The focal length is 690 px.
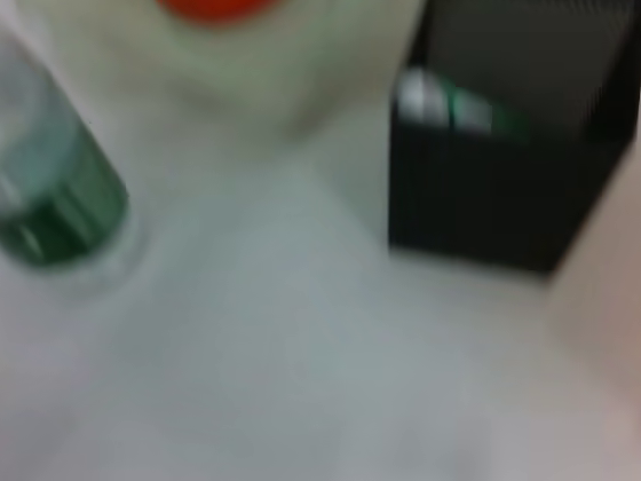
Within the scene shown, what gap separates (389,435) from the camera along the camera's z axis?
273 millimetres

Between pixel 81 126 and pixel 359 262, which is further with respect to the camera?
pixel 359 262

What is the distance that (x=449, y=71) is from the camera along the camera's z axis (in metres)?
0.25

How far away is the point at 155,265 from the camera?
319mm

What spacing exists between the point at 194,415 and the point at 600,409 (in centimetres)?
16.1

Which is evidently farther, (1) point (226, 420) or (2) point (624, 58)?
(1) point (226, 420)

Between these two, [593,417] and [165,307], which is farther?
[165,307]

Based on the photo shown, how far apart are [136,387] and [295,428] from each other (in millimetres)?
70

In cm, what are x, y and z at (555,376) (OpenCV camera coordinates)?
(9.4, 5.4, 27.8)

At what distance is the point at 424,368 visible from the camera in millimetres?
284

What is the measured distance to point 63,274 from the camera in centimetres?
28.5

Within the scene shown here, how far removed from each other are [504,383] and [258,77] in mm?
196

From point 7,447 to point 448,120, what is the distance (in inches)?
8.63

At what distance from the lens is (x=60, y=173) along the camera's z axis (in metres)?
0.25

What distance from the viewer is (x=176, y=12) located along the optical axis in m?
0.36

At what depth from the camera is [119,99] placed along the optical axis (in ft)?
1.22

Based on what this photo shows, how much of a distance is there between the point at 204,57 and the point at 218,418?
190mm

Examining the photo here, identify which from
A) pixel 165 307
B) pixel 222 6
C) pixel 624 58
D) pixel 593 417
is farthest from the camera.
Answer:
pixel 222 6

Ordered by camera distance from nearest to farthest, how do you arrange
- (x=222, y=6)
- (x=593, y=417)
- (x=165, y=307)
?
(x=593, y=417) < (x=165, y=307) < (x=222, y=6)

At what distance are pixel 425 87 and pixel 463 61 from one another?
0.116ft

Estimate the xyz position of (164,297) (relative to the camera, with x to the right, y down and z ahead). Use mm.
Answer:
(-70, 26, 311)

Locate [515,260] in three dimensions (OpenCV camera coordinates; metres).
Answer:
(0.078, 0.008, 0.279)

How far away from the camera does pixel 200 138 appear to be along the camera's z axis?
0.35 metres
